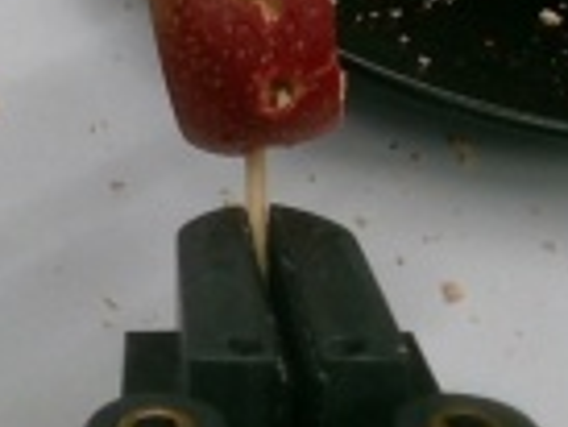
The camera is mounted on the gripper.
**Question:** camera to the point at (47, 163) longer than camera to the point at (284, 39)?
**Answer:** yes

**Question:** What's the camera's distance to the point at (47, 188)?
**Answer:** roughly 6.5 inches

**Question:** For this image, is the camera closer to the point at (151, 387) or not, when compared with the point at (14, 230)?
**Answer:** yes

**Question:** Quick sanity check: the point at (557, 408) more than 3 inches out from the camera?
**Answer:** yes

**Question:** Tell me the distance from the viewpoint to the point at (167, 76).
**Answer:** roughly 4.0 inches

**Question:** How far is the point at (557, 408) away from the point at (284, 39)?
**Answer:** roughly 3.8 inches

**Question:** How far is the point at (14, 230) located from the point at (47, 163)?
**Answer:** roughly 0.7 inches

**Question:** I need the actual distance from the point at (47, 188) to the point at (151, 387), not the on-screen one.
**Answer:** roughly 3.6 inches

